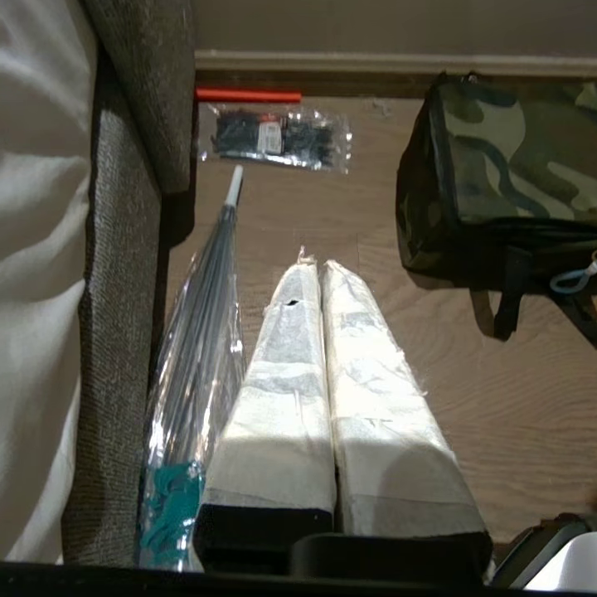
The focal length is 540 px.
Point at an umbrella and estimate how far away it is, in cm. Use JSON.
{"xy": [202, 359], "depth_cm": 65.2}
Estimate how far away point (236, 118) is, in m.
0.808
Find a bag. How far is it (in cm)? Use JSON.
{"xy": [560, 183], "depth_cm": 58.7}
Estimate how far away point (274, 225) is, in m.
0.764
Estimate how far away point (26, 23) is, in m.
0.292
